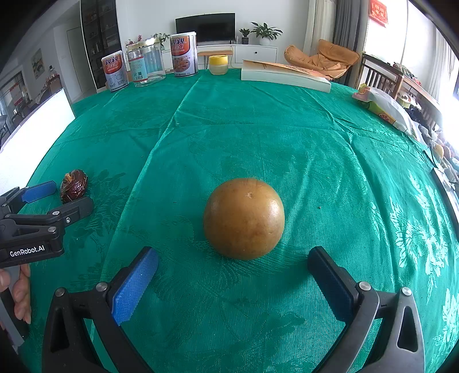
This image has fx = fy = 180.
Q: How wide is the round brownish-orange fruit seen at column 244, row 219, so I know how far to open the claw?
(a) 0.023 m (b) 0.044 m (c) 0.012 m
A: b
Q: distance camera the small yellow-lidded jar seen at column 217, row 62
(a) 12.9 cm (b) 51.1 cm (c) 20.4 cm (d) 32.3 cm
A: d
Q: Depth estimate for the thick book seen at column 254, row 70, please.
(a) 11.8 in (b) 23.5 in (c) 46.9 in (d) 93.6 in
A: a
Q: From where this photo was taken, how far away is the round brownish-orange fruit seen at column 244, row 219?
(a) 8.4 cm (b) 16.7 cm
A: a
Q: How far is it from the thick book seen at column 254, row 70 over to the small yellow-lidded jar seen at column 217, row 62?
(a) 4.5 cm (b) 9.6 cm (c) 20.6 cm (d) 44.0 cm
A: b
